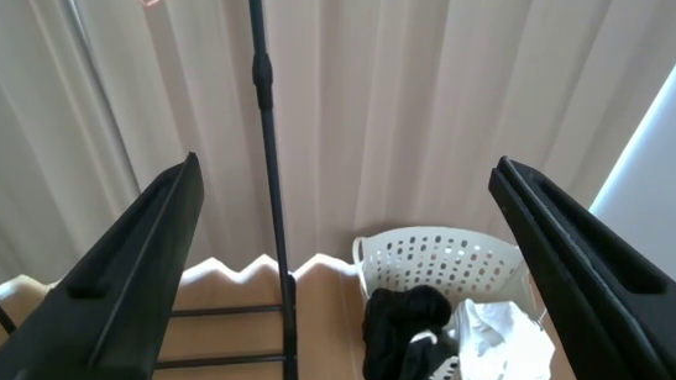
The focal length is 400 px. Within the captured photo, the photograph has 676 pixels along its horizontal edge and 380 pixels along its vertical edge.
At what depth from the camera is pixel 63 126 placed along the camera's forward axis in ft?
3.155

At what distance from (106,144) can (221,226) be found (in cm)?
39.5

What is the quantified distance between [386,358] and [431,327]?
115mm

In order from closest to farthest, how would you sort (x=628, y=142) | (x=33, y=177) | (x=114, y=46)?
(x=114, y=46) → (x=33, y=177) → (x=628, y=142)

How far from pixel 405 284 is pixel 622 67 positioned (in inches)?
31.74

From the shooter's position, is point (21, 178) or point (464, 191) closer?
point (21, 178)

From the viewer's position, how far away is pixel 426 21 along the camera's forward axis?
901mm

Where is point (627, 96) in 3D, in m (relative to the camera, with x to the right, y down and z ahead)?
(0.771, -0.250, 1.109)

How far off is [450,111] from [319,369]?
787mm

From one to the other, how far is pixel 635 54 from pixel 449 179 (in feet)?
1.781

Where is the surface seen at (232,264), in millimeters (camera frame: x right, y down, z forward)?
(-353, 249, 1330)

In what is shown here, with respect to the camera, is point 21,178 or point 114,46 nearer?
point 114,46

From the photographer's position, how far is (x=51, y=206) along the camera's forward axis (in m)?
1.071

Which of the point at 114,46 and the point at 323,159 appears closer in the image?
the point at 114,46

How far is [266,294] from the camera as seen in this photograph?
1.310 m

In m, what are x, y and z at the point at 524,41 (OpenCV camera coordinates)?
(0.433, -0.348, 0.958)

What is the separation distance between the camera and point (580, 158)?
1.238 metres

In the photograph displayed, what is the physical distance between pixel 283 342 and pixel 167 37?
867mm

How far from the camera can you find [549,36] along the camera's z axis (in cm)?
95.8

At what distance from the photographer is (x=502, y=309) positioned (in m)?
0.902

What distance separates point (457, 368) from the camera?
84.3cm

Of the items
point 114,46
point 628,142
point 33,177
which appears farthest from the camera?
point 628,142

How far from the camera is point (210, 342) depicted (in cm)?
117.1
